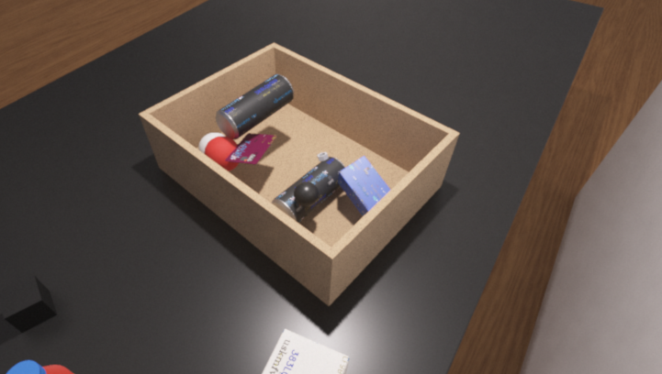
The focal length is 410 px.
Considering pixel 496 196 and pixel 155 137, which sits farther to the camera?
pixel 496 196

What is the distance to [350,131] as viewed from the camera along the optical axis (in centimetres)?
78.3

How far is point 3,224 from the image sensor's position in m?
0.63

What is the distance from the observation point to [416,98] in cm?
89.6

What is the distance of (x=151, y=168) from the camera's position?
2.388 ft

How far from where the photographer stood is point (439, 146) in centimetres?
61.5

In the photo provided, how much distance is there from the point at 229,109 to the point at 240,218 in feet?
0.56

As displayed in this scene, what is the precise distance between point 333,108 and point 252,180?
206 mm

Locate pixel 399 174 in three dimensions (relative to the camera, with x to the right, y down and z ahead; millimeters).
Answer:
(121, -22, 737)

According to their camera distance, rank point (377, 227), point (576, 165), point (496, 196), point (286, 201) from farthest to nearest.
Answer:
point (576, 165), point (496, 196), point (286, 201), point (377, 227)

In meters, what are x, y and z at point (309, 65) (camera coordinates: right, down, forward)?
(-0.039, -0.222, 0.753)

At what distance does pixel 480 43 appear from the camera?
41.83 inches

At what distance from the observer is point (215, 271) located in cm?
59.4

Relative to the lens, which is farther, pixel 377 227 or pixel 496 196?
pixel 496 196

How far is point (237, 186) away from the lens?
0.55 m

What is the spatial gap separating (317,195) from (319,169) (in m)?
0.07

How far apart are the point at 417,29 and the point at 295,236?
31.73 inches
